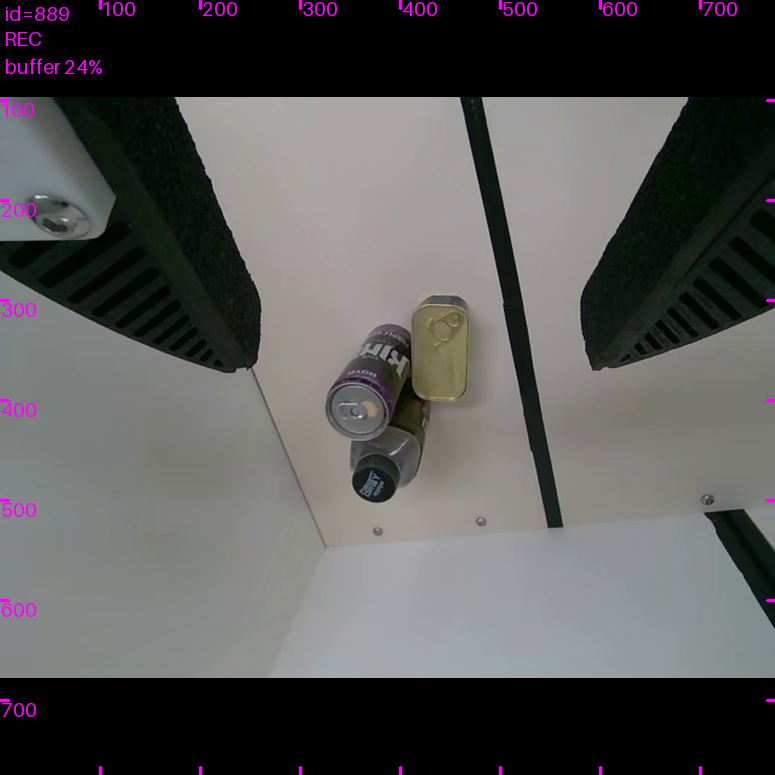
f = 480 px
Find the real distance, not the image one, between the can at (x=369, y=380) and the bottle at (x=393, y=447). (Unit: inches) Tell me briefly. 3 in
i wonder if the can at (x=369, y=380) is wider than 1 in Yes
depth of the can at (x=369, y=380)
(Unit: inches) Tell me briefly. The can at (x=369, y=380) sits about 15 in away.
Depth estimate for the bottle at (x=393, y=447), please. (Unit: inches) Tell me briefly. Looks like 17 in.
